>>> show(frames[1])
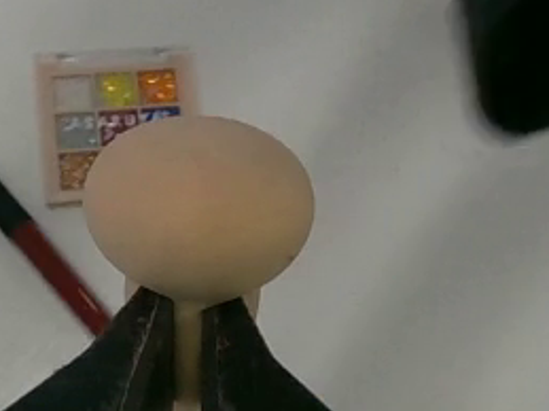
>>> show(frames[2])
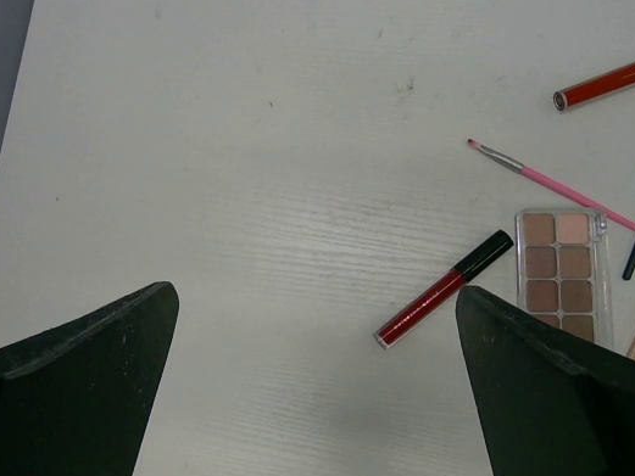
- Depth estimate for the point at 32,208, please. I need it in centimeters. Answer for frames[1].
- 35.0 centimeters
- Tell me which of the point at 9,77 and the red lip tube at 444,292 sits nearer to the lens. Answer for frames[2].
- the red lip tube at 444,292
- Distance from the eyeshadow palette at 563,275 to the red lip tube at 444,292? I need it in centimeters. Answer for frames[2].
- 7.5 centimeters
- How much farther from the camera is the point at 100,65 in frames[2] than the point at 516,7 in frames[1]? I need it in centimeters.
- 28.8 centimeters
